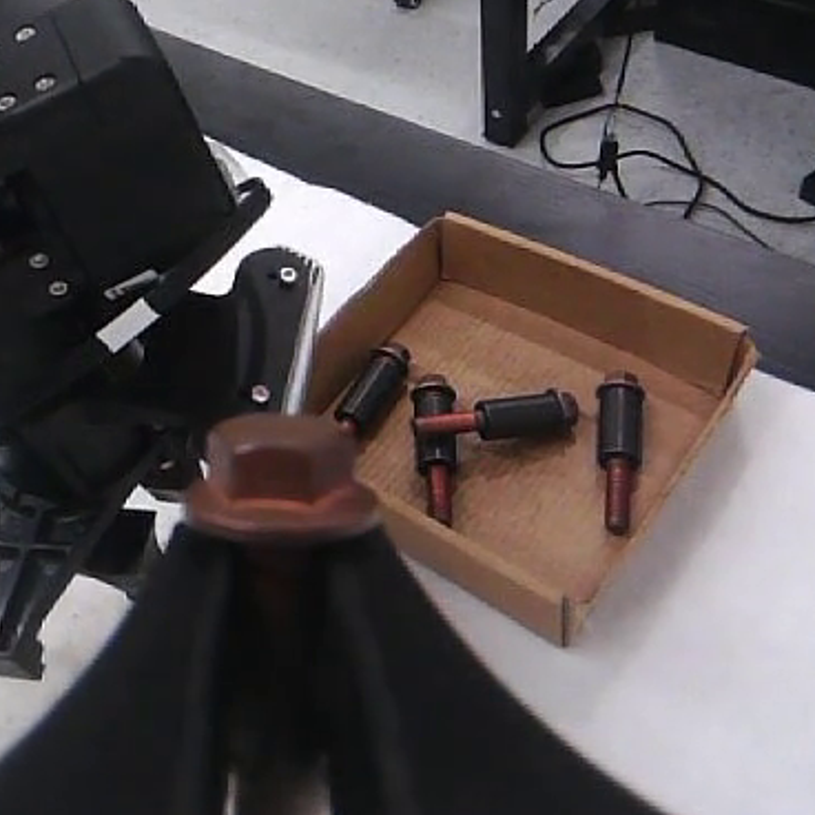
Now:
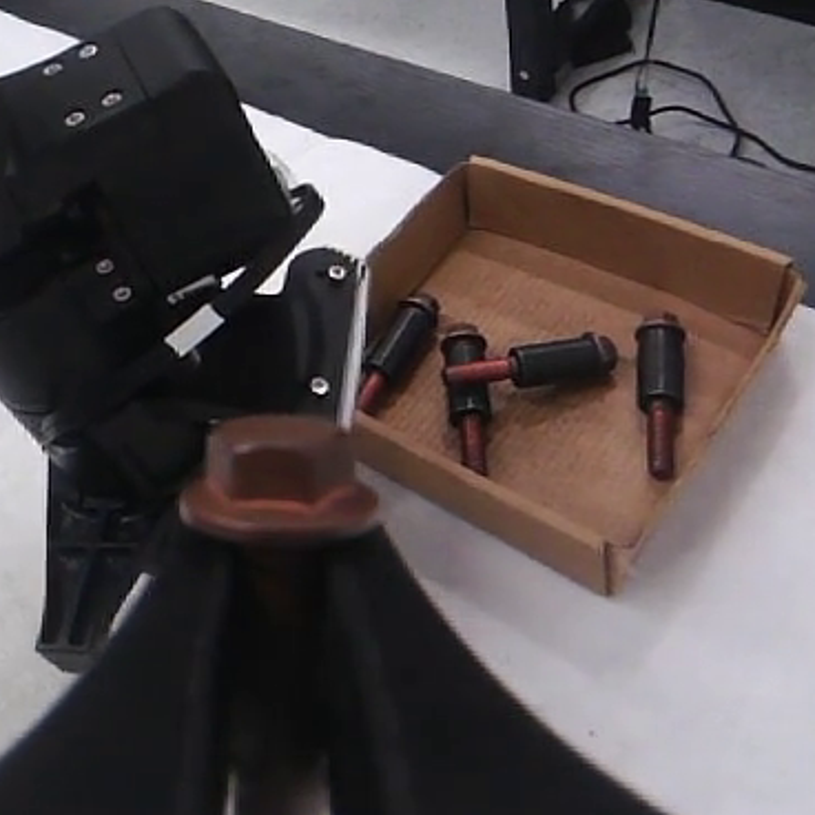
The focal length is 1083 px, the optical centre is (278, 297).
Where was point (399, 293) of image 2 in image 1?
[373, 342]
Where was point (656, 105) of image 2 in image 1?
[623, 149]
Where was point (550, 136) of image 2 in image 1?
[521, 193]
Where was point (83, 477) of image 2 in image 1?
moved
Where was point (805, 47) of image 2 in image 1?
[768, 98]
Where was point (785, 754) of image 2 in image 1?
[725, 805]
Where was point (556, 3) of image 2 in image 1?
[531, 45]
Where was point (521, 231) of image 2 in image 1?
[491, 286]
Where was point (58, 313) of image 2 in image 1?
moved
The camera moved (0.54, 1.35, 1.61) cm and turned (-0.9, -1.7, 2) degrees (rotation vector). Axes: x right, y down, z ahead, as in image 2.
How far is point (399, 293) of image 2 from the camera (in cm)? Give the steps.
Match in image 1: (373, 342)
Lens distortion: small
Corrected for the turn = (373, 342) rotated by (0.9, 1.7, -2) degrees = (407, 321)
Shift in y = 321 − 293 = 28 px
Pixels from centre = 321 − 297 = 24 px
Depth = (focal length × move down − pixels from centre × move ahead) / shift = (1083 × 1.35 − 24 × 1.61) / 28 = (1462.05 − 38.64) / 28 = 1423.41 / 28 = 50.8 cm
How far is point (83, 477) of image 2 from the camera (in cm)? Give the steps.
Match in image 1: it moved, so can't triangulate
Depth ≈ 32.4 cm
